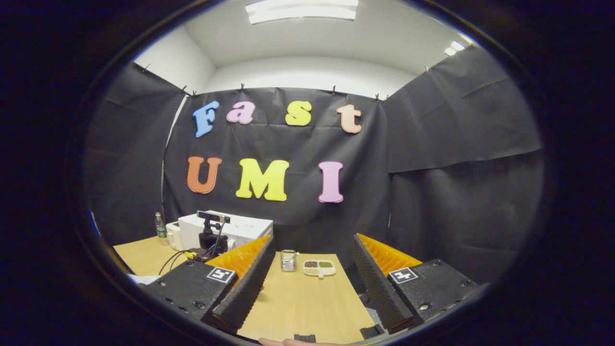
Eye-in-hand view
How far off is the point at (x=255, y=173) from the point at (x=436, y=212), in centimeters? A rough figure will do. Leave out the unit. 114
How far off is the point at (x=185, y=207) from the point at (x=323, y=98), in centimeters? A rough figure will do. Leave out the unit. 151
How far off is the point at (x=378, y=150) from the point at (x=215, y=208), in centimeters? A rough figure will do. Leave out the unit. 131
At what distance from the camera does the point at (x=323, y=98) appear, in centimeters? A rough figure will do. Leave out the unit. 112
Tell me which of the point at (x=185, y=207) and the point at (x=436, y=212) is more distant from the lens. point at (x=185, y=207)
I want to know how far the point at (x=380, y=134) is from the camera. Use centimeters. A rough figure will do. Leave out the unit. 107
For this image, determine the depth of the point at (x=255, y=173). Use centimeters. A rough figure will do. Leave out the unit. 102
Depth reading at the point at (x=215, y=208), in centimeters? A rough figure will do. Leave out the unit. 96
